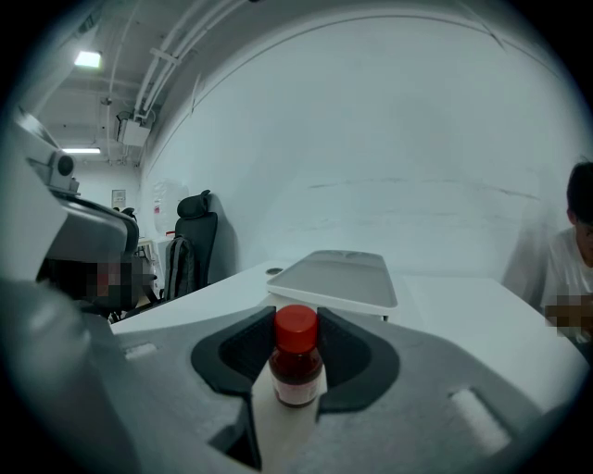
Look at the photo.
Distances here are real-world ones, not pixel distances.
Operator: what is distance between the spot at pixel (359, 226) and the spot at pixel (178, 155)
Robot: 178.7 centimeters
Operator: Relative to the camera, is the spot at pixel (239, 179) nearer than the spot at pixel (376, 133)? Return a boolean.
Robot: false
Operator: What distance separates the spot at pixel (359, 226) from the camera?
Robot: 46.1 centimeters
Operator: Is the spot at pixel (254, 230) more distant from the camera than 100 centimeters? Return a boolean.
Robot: false
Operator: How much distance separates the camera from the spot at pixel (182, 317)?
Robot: 23.0 centimeters
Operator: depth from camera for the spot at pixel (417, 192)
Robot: 36.0 centimeters
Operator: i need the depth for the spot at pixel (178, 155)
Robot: 108.2 centimeters
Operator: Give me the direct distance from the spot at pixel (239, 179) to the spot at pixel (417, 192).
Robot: 78.6 centimeters
